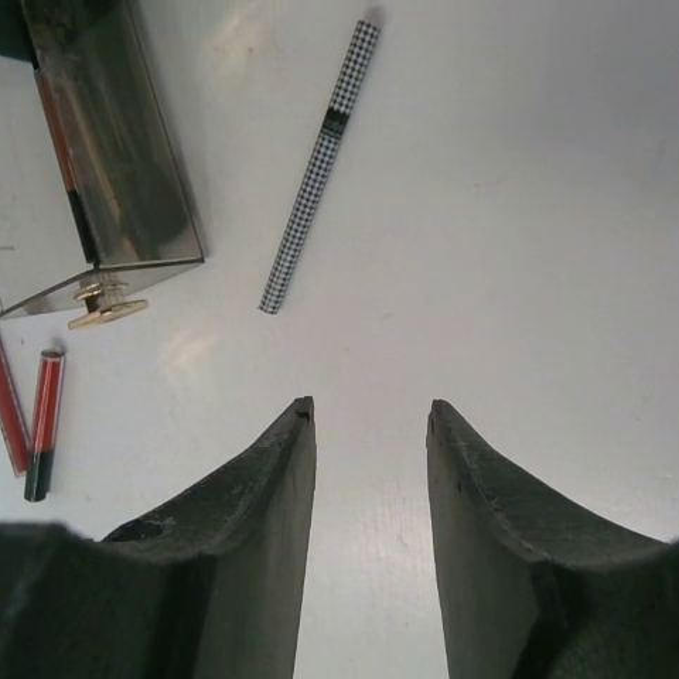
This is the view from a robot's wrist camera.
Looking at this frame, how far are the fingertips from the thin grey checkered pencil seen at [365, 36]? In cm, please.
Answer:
About 16.4 centimetres straight-line.
